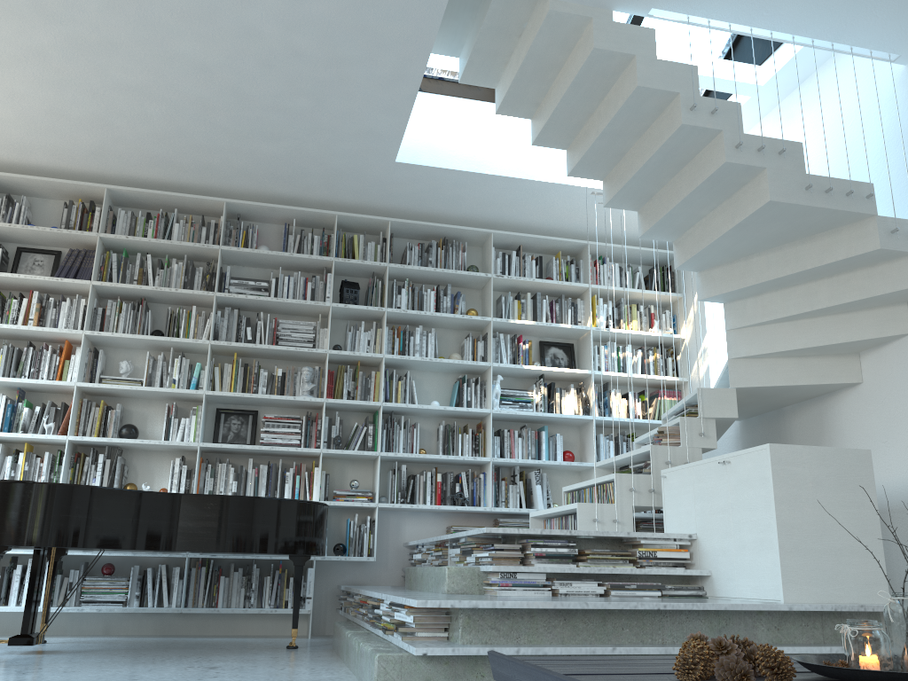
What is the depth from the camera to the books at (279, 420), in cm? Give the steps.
Edge pixels: (263, 419), (301, 421)
Real size across the view ≈ 28.5 cm
Size in pixels = √((301 − 263)² + (421 − 419)²) = 38 px
Focal length ≈ 790 px
Depth = focal length × real size ÷ size in pixels = 790 × 28.5 ÷ 38 = 592.5 cm
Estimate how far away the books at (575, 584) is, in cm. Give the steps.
Edge pixels: (552, 584), (598, 584)
Real size across the view ≈ 22.1 cm
Size in pixels = 598 − 552 = 46 px
Depth = focal length × real size ÷ size in pixels = 790 × 22.1 ÷ 46 = 379.5 cm
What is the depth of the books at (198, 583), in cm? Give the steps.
Edge pixels: (202, 565), (198, 607)
Real size across the view ≈ 29.4 cm
Size in pixels = √((202 − 198)² + (607 − 565)²) = 42 px
Depth = focal length × real size ÷ size in pixels = 790 × 29.4 ÷ 42 = 553.0 cm
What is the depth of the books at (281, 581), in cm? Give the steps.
Edge pixels: (281, 562), (277, 607)
Real size across the view ≈ 31.7 cm
Size in pixels = √((281 − 277)² + (607 − 562)²) = 45 px
Depth = focal length × real size ÷ size in pixels = 790 × 31.7 ÷ 45 = 556.5 cm
